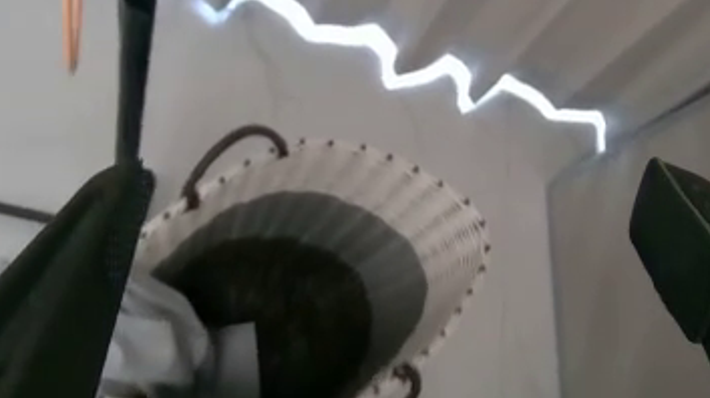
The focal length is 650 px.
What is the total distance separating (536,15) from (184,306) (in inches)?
35.67

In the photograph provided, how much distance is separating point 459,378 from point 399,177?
54.5 centimetres

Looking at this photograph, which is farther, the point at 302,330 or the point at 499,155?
the point at 499,155

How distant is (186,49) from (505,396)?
94.4 centimetres

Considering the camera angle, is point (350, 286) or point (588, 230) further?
point (588, 230)

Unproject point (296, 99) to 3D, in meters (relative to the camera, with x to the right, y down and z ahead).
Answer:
(-0.124, -0.209, 1.383)

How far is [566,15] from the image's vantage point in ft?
4.215

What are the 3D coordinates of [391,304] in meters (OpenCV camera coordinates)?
(0.056, 0.167, 1.033)

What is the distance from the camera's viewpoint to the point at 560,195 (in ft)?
4.850

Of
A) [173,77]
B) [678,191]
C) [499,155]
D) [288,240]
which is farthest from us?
[499,155]

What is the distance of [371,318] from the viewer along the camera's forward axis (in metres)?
1.080

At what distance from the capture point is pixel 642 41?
1327mm

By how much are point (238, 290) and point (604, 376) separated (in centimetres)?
70.4

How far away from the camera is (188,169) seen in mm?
1244

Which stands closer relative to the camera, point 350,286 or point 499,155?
point 350,286

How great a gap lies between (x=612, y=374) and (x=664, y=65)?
2.147 ft

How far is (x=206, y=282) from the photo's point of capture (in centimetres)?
111.7

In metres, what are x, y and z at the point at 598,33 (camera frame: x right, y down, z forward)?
(0.491, -0.335, 1.326)

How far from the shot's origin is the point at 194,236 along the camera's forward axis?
0.857 metres

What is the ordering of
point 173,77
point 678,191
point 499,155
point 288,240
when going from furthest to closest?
point 499,155 > point 173,77 > point 288,240 > point 678,191

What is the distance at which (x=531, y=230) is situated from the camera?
144.7 centimetres

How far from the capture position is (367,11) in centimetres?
141.2

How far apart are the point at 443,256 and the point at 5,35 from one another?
3.041ft
